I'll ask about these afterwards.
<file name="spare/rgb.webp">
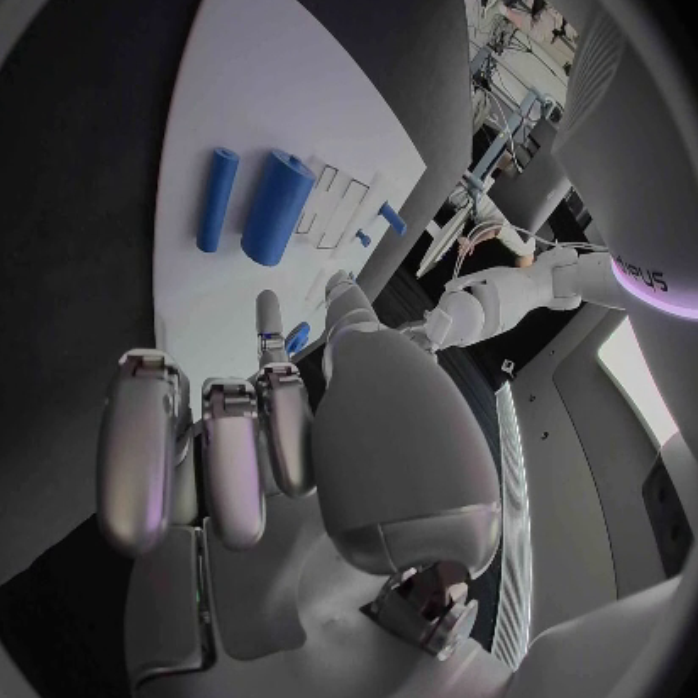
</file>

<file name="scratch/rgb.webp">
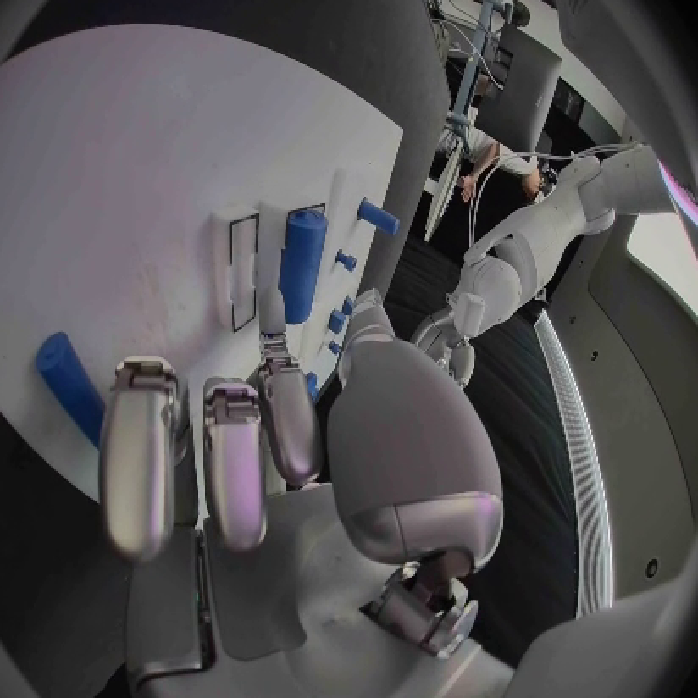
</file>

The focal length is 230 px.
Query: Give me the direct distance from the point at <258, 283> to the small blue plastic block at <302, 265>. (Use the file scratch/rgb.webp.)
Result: approx. 2.6 centimeters
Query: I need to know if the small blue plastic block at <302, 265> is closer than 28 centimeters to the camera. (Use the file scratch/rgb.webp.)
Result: yes
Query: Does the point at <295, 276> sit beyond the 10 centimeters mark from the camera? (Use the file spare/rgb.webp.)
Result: yes
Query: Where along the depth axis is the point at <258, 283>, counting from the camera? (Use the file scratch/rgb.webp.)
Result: approx. 11.8 centimeters
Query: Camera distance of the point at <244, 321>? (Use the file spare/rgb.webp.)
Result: approx. 22.7 centimeters
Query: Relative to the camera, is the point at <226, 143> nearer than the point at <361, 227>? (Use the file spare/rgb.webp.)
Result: yes
